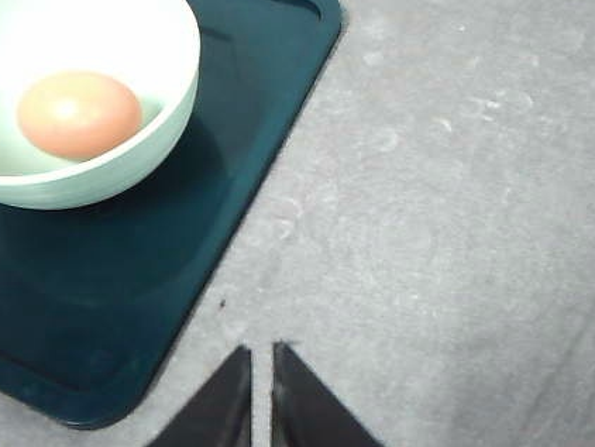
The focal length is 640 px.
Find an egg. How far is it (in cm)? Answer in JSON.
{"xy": [76, 114], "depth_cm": 29.4}
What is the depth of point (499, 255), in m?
0.283
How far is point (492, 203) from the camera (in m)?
0.297
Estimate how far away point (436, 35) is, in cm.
35.6
